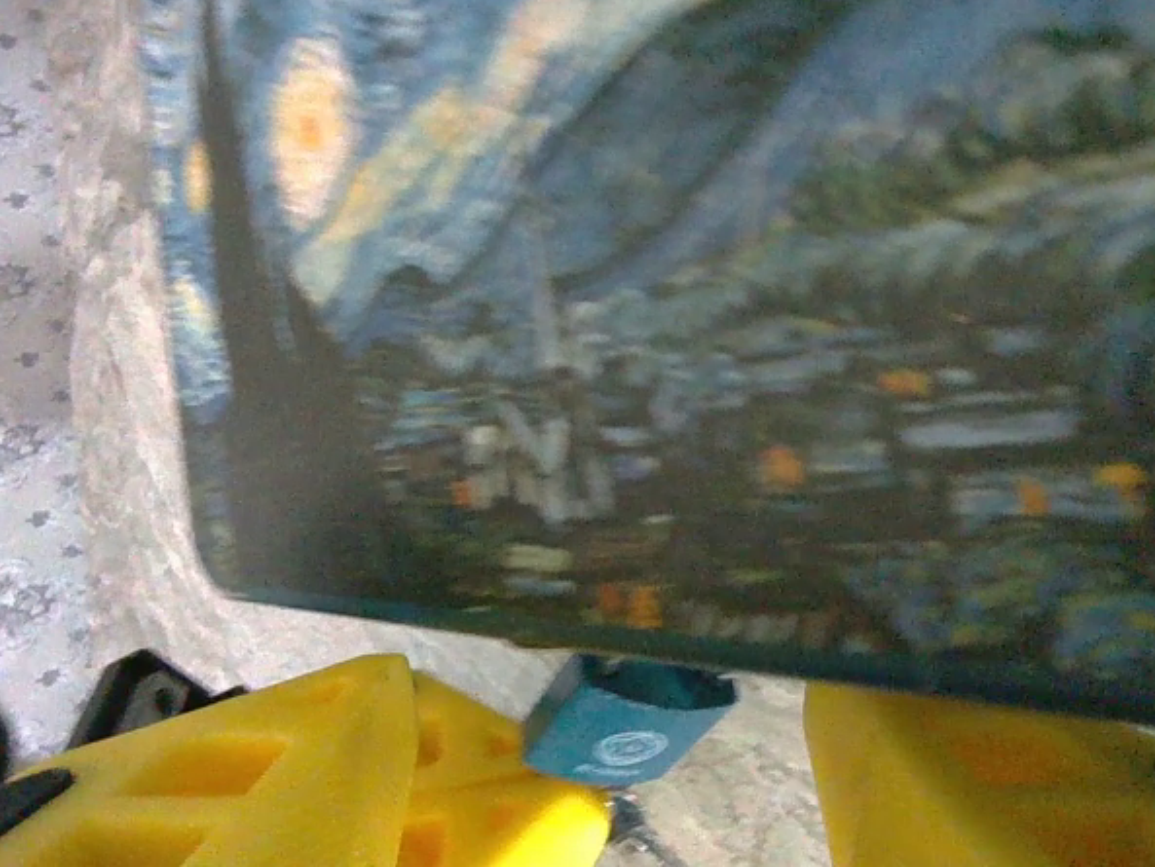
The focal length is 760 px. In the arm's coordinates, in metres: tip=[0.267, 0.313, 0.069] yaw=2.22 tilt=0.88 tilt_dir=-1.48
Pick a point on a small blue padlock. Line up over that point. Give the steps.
Small blue padlock: pixel (610, 721)
Where the gripper would land: (646, 674)
Gap right in the picture ≈ -0.007 m
Gap up in the picture ≈ -0.009 m
Picture right, in the arm's axes = (cos(yaw), sin(yaw)) = (cos(2.22), sin(2.22)) = (-0.605, 0.797)
Picture up, in the arm's axes = (-sin(yaw), cos(yaw)) = (-0.797, -0.605)
Move = gap right · picture right + gap up · picture up = -0.007 · (-0.605, 0.797) + (-0.009) · (-0.797, -0.605) = (0.011, 0.000) m
Goal = tip + move = (0.267, 0.313) + (0.011, 0.000) = (0.278, 0.313) m
Distance to move = √(0.011² + 0.000²) = 0.011 m
Lined up before the move (within 0.02 m)? 0.011 < 0.02, so yes
